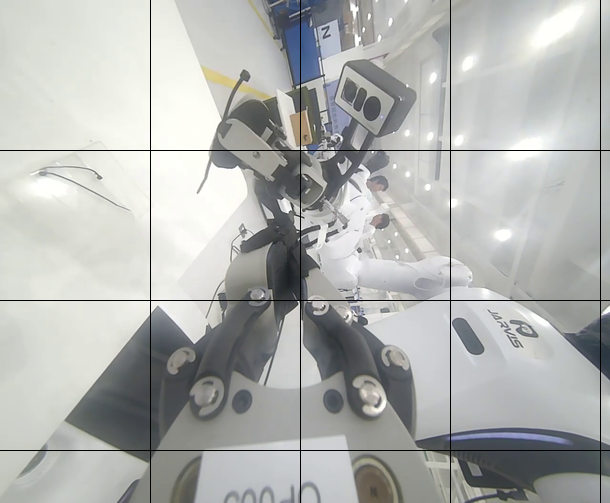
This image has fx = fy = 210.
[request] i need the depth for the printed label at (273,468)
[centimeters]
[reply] About 4.7 cm.
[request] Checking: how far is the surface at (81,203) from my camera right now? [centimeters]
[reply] About 26.2 cm.
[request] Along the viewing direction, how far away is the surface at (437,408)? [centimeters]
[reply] About 33.1 cm.
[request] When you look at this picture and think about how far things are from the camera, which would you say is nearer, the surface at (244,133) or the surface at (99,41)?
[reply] The surface at (244,133).
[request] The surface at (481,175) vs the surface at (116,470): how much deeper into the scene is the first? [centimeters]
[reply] About 359.2 cm.
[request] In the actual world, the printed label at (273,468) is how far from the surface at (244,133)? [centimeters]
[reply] About 17.1 cm.
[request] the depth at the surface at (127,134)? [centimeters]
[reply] About 33.8 cm.
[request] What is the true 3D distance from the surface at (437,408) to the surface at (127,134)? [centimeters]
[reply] About 65.1 cm.
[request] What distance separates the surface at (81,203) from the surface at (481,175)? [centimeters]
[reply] About 562.8 cm.
